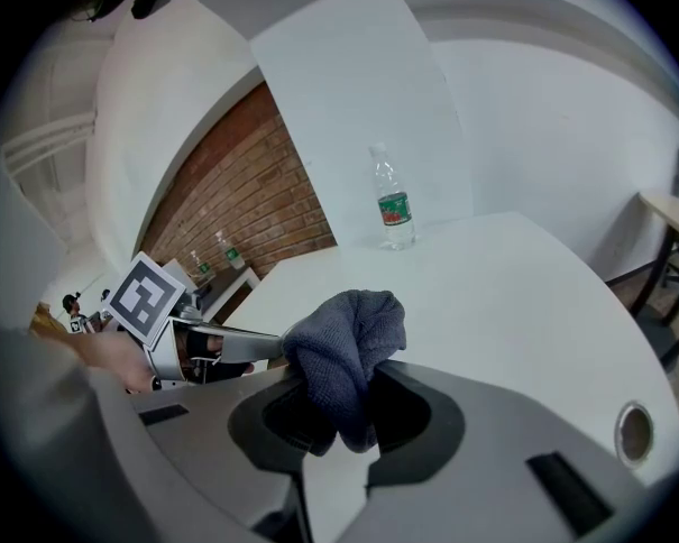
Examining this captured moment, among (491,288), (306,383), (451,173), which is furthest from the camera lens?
(451,173)

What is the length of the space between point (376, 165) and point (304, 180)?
411 mm

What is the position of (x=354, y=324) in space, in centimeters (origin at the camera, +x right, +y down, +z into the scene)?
(0.9, 3.3, 10.1)

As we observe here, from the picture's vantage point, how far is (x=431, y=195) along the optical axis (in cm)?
37.2

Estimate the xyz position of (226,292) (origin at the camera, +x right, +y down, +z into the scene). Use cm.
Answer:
(-57.0, 10.2, 76.8)

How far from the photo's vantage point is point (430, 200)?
0.378 metres

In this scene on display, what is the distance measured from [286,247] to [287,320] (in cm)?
56.6

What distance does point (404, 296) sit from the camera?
24.8 cm

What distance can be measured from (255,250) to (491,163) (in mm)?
1034

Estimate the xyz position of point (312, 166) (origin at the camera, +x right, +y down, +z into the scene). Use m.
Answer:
(-0.075, -0.285, 0.418)

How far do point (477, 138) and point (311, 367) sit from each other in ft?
1.717

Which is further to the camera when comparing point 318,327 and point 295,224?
point 295,224

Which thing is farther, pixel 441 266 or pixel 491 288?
pixel 441 266

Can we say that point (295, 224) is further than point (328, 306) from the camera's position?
Yes

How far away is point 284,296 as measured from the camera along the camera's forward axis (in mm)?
404

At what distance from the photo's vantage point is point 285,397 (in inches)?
2.50

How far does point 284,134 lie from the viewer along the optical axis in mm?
524

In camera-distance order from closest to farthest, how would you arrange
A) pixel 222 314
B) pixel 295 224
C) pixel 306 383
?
pixel 306 383 < pixel 295 224 < pixel 222 314

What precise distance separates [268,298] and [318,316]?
375 mm

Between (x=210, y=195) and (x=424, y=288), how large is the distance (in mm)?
1054

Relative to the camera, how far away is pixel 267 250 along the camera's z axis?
864mm

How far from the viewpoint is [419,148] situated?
0.323 metres

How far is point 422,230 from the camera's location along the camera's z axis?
398 mm
